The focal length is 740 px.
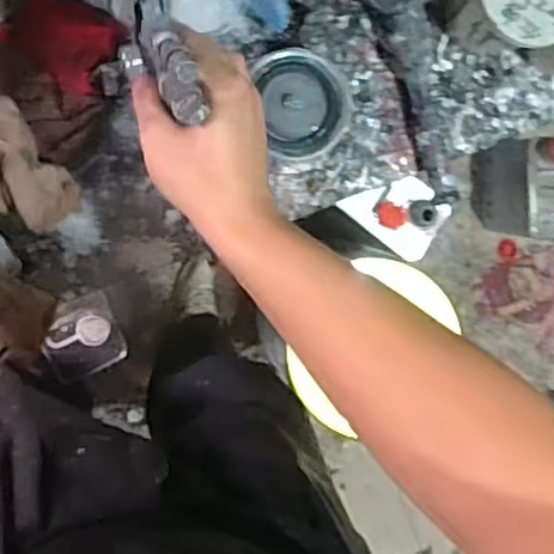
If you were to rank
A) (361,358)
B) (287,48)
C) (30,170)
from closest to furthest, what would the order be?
(361,358), (30,170), (287,48)

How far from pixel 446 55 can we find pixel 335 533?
0.419 meters

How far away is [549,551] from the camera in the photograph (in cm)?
37.1

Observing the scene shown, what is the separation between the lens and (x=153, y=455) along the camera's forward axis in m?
0.643

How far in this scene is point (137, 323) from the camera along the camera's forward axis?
4.456 feet

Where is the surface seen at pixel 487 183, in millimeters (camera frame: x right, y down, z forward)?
(382, -179, 1376)

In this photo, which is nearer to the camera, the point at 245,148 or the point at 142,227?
the point at 245,148

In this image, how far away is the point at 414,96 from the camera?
26.17 inches

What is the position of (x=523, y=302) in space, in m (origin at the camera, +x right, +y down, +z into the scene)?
(0.447, 0.033, 1.429)

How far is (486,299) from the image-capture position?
1.418 m

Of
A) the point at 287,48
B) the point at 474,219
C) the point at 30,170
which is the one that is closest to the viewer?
the point at 30,170

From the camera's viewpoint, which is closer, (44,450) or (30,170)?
(30,170)

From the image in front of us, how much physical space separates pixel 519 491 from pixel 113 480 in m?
0.342

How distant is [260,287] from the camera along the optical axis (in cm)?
43.1

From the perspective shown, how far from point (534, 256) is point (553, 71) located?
2.486 feet

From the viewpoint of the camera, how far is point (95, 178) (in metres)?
0.649

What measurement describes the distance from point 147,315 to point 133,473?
74.9 cm

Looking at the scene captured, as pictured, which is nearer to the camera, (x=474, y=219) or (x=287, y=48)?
(x=287, y=48)

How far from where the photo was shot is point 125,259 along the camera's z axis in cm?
67.8

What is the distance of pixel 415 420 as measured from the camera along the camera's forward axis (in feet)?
1.328

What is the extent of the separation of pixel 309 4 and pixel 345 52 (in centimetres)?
5.6

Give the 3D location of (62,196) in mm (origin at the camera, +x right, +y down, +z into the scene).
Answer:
(-182, -69, 611)

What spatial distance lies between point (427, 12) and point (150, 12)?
34.2cm
